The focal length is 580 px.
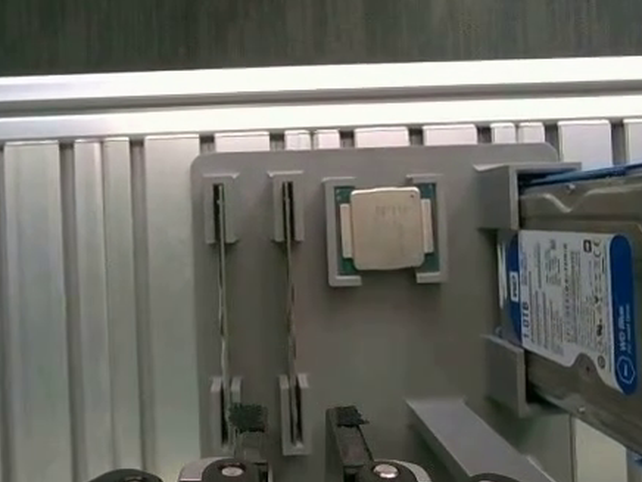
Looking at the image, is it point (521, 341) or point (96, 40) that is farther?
point (96, 40)

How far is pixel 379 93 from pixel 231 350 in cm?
16.8

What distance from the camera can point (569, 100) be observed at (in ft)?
1.140

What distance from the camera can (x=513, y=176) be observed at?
297mm

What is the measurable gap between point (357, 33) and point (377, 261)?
96.5cm

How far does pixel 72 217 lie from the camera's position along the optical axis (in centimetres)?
31.8

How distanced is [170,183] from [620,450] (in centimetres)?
30.3

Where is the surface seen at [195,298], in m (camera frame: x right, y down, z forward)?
(-0.070, 0.032, 0.319)

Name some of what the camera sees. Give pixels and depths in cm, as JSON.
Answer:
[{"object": "grey holder", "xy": [387, 363], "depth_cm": 33.1}, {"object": "blue-labelled hard drive", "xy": [601, 317], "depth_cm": 23.9}, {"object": "CPU chip", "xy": [385, 229], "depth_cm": 31.4}]

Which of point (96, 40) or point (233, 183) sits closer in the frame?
point (233, 183)

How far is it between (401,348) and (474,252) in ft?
0.222

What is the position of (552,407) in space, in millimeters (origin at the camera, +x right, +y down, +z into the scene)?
(113, 82, 300)

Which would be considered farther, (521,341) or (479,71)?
(479,71)

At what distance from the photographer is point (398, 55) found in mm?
1186

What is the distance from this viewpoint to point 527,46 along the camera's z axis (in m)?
1.224

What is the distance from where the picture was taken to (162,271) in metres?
0.321

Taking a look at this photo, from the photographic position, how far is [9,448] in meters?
0.316

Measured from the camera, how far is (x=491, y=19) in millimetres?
1212
